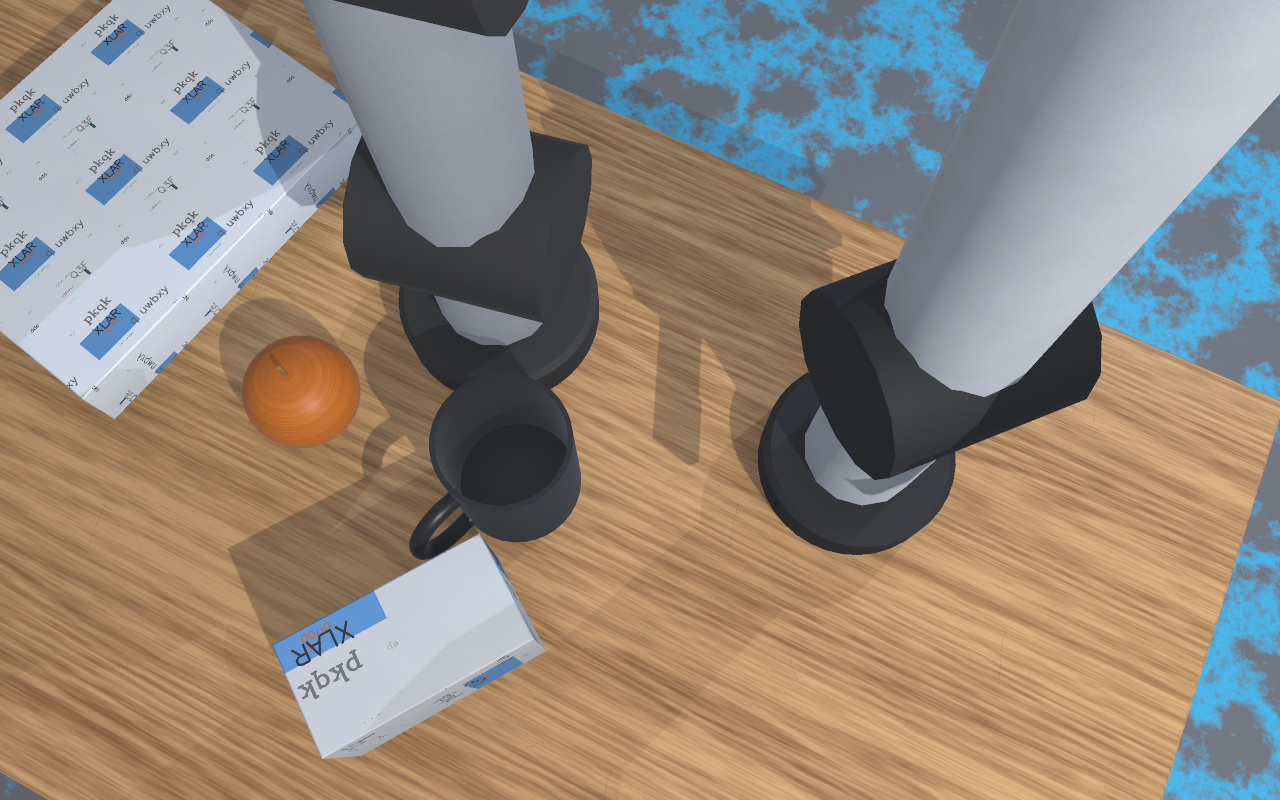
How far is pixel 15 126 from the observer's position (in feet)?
2.132

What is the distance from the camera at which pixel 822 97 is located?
1.464 m

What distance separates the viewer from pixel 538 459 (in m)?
0.620

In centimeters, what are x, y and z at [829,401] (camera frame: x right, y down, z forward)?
(8.6, 0.1, 45.8)

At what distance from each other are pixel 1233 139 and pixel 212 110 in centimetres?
60.0

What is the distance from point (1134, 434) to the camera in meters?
0.632

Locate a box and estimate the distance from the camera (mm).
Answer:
[407,650], 511 mm

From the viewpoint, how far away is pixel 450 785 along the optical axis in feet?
1.851

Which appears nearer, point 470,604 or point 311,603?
point 470,604

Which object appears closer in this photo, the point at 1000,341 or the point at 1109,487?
the point at 1000,341

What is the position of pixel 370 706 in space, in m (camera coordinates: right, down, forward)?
(-0.134, 0.153, 0.502)

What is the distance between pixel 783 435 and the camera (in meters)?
0.594

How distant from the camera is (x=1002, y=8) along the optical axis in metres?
1.516

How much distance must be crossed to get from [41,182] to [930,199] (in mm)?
566

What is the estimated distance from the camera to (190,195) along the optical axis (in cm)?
63.5

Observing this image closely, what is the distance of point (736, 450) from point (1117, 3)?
0.428 meters

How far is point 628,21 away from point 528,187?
1.124m

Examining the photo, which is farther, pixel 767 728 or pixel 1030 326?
pixel 767 728
